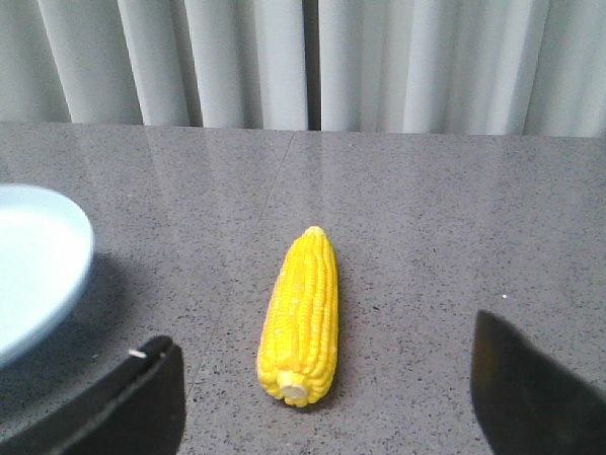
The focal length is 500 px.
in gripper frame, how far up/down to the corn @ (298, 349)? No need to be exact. down 10 centimetres
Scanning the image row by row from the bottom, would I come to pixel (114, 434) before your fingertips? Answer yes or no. yes
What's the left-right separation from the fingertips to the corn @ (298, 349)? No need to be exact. left 2 centimetres
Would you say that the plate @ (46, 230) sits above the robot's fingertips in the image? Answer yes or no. yes
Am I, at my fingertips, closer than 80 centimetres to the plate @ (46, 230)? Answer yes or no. yes
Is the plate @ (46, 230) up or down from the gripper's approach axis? down
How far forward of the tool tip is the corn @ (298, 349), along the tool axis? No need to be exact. 16 centimetres
